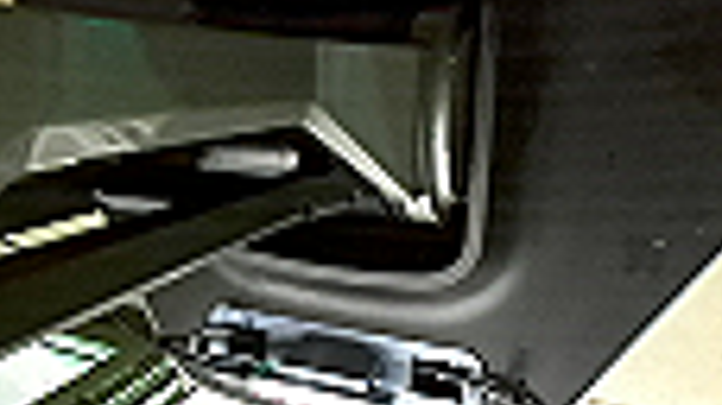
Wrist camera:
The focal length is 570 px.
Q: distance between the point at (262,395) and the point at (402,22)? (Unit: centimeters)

34.8 centimeters

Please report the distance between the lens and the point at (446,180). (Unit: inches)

13.1 inches

